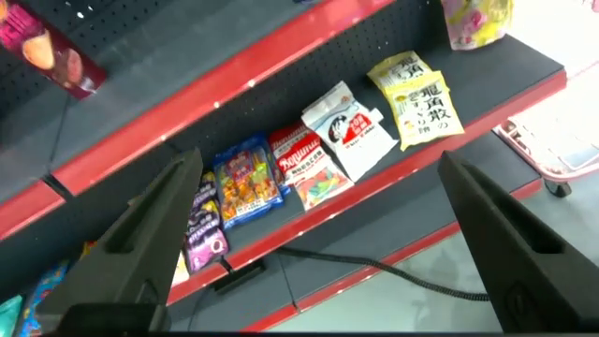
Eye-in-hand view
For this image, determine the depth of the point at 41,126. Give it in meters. Approximately 0.525 meters.
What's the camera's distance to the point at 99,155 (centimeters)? About 41.3 centimeters from the camera.
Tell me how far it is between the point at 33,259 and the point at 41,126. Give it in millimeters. Best guess: 688 millimeters.
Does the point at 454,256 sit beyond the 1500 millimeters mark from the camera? No
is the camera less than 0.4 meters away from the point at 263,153 No
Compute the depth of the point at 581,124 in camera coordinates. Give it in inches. Maybe 38.5 inches.
